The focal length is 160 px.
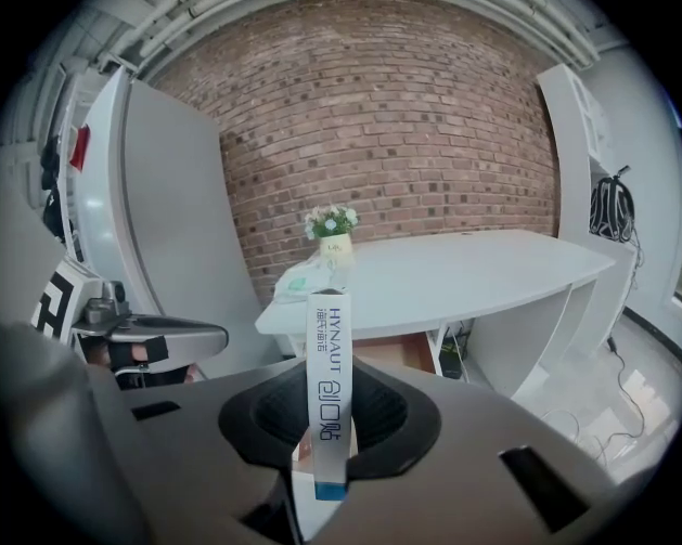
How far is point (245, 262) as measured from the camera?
2.740ft

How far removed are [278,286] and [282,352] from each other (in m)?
0.887

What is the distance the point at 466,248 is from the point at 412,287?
14.01 inches

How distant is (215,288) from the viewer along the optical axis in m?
0.534

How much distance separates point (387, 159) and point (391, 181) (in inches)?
4.00

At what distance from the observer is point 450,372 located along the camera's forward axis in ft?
2.451

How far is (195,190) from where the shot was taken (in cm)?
44.8

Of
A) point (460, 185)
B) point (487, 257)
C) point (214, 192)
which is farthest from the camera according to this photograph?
point (460, 185)

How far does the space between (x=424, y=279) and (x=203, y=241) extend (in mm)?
719

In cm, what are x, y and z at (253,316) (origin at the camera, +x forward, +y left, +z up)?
(76.1, 44.8, -22.7)

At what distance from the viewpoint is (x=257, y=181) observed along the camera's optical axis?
683 millimetres

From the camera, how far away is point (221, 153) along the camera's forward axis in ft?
2.033

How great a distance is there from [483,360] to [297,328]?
3.474 ft

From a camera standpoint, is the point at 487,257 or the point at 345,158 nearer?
the point at 487,257

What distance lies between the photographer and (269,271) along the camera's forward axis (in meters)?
0.850

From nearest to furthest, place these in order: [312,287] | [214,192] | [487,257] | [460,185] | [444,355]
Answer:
[312,287]
[487,257]
[214,192]
[460,185]
[444,355]

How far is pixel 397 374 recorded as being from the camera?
0.075 metres

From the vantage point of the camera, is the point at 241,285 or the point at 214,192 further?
the point at 241,285

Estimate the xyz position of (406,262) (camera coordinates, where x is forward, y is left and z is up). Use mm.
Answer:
(437, -181, 27)

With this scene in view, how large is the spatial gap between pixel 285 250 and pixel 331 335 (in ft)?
2.604

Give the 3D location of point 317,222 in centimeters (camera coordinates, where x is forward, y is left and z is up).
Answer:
(56.5, 8.5, 17.7)

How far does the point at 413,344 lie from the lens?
41.0cm

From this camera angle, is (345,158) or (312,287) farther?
(345,158)
